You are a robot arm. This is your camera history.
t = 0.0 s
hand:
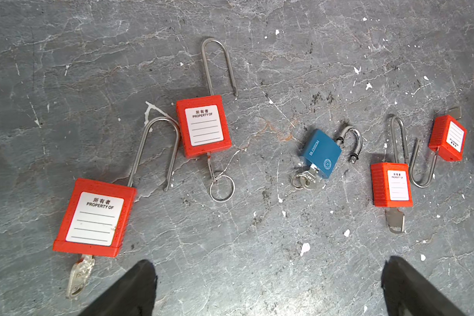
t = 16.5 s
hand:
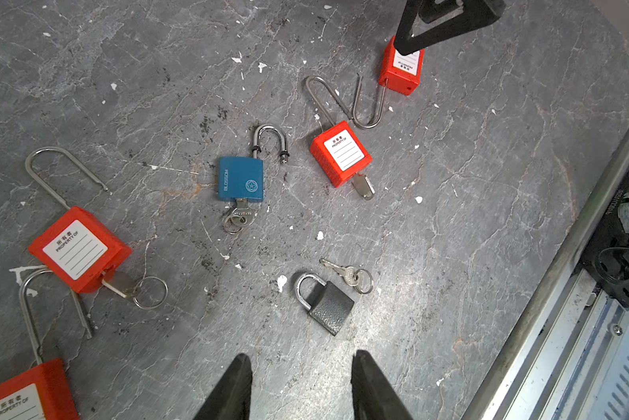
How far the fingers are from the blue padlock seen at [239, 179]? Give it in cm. ~16 cm
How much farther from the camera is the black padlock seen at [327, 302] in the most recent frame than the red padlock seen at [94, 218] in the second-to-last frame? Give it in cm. 4 cm
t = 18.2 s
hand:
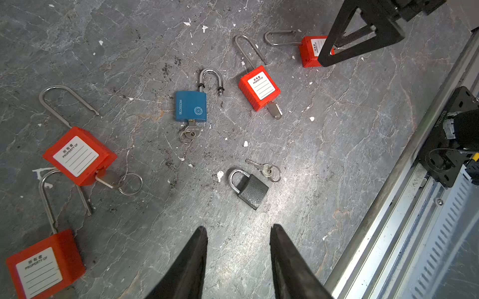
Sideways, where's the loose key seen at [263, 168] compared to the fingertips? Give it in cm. right 4 cm
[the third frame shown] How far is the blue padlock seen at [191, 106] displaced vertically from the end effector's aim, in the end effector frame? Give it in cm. up 3 cm
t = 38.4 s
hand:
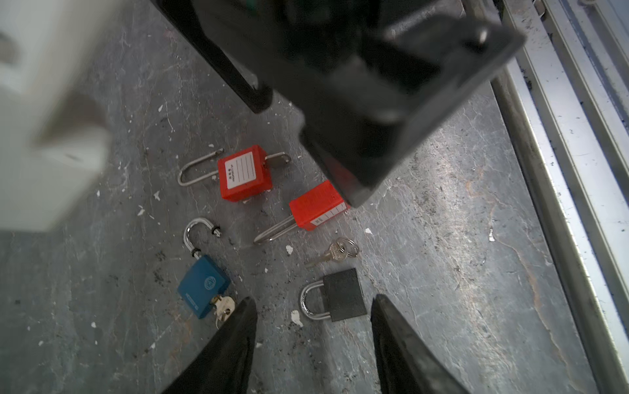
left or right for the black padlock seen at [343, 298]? right
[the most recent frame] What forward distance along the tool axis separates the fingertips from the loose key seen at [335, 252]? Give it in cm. ~8 cm
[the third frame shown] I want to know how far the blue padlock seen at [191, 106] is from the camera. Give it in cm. ~21 cm
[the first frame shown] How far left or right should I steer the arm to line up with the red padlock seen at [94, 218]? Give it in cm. left 12 cm
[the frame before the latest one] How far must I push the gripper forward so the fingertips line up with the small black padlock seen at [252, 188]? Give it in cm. ~10 cm
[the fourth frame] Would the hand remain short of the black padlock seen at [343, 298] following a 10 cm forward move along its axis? nope
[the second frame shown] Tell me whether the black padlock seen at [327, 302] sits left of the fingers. nope
